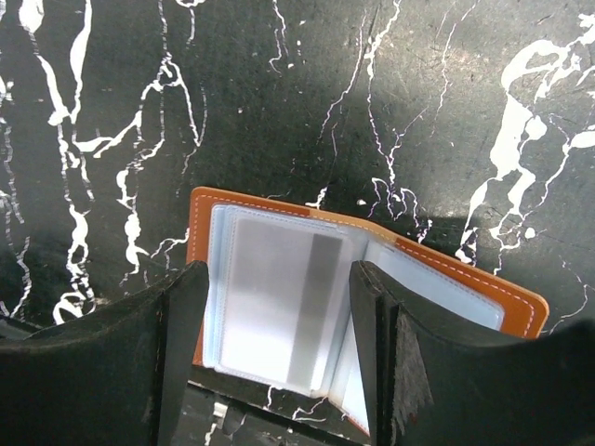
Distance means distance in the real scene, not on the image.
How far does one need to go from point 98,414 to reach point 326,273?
11.5cm

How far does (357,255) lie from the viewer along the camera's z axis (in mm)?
163

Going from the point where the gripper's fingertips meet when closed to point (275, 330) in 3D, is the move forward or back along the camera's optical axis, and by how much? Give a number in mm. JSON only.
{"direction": "forward", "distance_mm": 33}

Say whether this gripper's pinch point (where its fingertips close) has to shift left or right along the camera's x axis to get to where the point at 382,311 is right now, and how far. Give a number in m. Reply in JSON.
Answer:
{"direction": "right", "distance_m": 0.031}

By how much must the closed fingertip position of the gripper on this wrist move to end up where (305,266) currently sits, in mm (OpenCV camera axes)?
(11, 2, 20)

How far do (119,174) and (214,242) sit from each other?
62 millimetres

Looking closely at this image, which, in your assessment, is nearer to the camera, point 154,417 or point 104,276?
point 154,417

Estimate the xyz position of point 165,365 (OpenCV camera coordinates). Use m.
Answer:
(-0.035, 0.037, 0.097)

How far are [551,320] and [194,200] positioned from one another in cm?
17.5

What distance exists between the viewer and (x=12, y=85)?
0.182 meters

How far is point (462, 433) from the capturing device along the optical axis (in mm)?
62

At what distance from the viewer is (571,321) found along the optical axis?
162mm

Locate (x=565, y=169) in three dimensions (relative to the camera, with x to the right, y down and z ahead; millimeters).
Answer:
(106, -23, 144)

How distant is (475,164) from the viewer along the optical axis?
0.150 metres

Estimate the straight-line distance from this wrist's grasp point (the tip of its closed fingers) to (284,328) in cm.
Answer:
4.6

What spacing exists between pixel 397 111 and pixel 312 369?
5.12 inches

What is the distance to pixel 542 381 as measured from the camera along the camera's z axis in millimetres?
43

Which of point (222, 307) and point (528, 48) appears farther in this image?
point (222, 307)

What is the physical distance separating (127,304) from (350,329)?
109 millimetres

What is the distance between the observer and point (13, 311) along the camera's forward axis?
9.20 inches

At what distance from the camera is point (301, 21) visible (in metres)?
0.146

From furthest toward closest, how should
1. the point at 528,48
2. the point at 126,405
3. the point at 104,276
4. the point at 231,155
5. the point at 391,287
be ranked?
the point at 104,276 > the point at 231,155 > the point at 528,48 > the point at 391,287 > the point at 126,405

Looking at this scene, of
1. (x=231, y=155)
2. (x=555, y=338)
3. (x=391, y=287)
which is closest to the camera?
(x=555, y=338)

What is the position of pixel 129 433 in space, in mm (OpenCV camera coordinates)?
(-36, 44, 77)

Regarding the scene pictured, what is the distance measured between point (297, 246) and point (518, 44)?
0.384ft

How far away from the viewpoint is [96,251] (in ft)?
0.670

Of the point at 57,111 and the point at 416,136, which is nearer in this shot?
the point at 416,136
